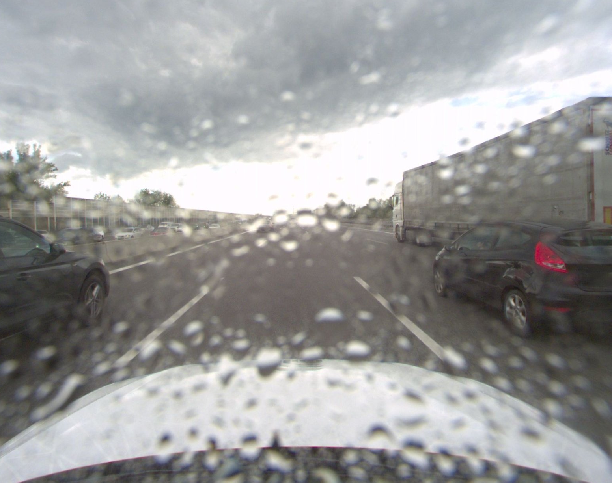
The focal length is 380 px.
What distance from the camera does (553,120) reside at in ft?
30.8

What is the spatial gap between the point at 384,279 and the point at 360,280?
606mm

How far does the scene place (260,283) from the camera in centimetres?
930

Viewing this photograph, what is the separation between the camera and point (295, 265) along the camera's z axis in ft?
42.4

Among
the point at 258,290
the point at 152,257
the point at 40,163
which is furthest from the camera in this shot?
the point at 40,163

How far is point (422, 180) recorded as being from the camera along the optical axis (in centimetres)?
1891

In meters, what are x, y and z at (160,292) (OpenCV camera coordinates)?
(-3.16, 1.10, 8.21)

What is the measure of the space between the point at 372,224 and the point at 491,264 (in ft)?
219

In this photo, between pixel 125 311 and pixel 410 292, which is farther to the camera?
pixel 410 292

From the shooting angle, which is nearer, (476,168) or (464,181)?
(476,168)

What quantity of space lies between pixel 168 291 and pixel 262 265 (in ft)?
14.9

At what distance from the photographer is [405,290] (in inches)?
324

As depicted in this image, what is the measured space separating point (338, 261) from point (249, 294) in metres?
6.61

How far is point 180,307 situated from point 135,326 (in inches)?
47.9

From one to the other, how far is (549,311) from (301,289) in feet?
16.2

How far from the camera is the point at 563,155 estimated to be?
9271 millimetres

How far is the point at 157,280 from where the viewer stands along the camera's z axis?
393 inches

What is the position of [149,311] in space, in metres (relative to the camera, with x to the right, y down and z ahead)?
(-2.70, 1.19, 6.54)

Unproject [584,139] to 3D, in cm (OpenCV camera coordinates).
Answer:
(605, -221, 854)

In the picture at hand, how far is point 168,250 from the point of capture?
19.5m

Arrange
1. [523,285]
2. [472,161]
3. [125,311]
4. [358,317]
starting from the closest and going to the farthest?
[523,285] < [358,317] < [125,311] < [472,161]

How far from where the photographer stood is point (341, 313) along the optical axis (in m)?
6.37
